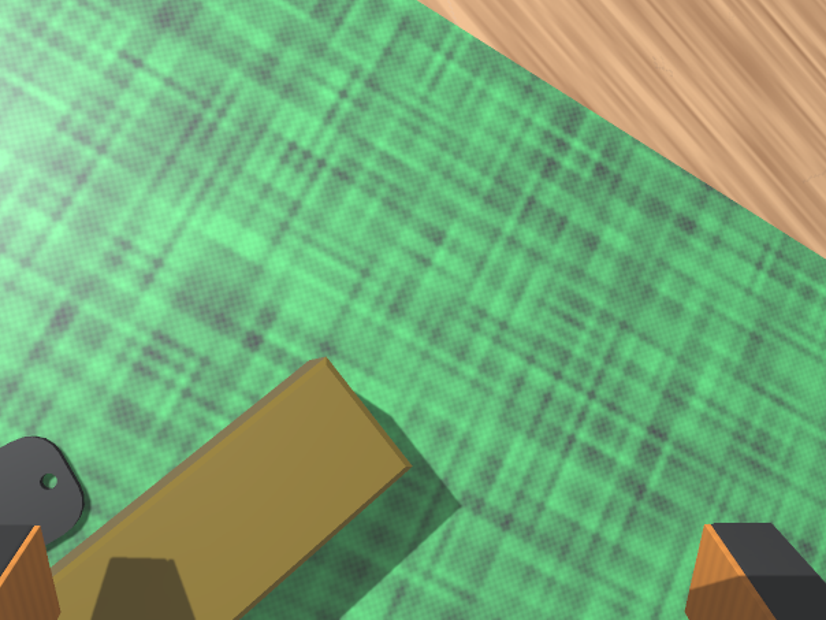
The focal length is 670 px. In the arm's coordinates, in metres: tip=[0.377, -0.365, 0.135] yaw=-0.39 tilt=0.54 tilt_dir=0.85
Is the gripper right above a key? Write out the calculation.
Key: pixel (4, 500)
Where the gripper would land: (337, 521)
Error right in the image ≈ -0.077 m
Error up in the image ≈ 0.002 m
Image right, in the arm's axes = (cos(yaw), sin(yaw)) = (cos(-0.39), sin(-0.39)) = (0.925, -0.380)
Image up, in the arm's axes = (-sin(yaw), cos(yaw)) = (0.380, 0.925)
Move = error right × image right + error up × image up = -0.077 × (0.925, -0.380) + 0.002 × (0.380, 0.925) = (-0.070, 0.031) m
New position = tip + move = (0.377, -0.365) + (-0.070, 0.031) = (0.307, -0.334) m
Length of the move = √((-0.070)² + 0.031²) = 0.077 m
Lined up (within 0.02 m)? 0.077 ≥ 0.02, so no
